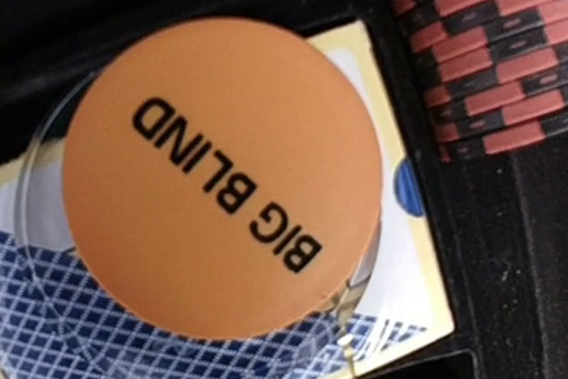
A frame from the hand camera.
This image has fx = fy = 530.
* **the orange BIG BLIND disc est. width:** 4.8 centimetres
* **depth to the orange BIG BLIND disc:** 7.6 centimetres
